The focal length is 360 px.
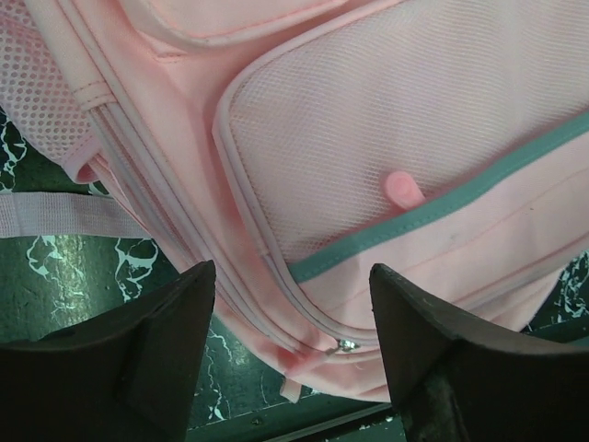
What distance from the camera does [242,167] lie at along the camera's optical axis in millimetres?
150

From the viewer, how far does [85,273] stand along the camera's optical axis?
0.23 meters

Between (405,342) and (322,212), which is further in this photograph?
(322,212)

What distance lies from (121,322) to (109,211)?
0.552 feet

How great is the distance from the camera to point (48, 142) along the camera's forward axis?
169 mm

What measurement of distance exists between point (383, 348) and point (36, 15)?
17.4 cm

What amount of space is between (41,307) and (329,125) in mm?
209

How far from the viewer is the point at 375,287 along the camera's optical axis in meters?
0.14

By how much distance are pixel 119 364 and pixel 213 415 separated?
0.23 m

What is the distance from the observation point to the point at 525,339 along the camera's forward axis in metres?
0.07

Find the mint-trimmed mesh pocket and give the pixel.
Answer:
[443, 203]

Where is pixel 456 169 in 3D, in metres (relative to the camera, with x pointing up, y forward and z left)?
(0.026, 0.171, -0.077)

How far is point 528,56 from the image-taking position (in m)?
0.18

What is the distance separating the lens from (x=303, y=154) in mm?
155

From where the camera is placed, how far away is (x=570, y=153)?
18.1 centimetres

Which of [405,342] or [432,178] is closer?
[405,342]

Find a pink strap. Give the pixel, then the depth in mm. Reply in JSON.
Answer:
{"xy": [63, 216], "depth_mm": 221}

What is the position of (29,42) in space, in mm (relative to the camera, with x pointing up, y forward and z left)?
(80, 156, 117)

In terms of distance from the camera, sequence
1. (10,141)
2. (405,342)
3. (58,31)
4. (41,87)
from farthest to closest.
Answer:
(10,141) > (41,87) > (58,31) > (405,342)
